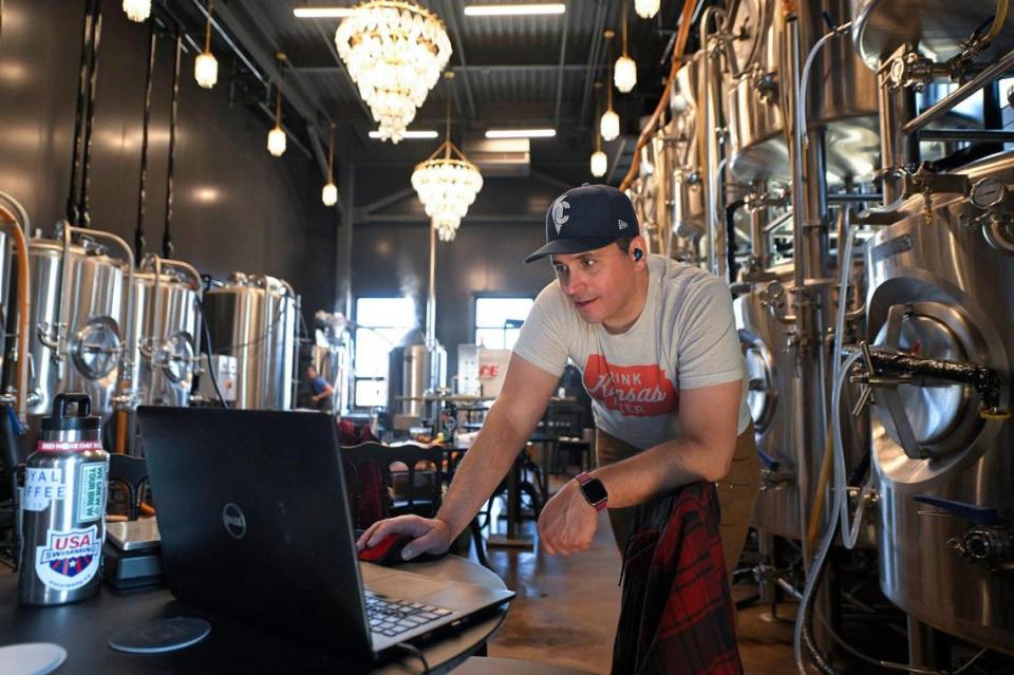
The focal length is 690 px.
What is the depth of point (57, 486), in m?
0.911
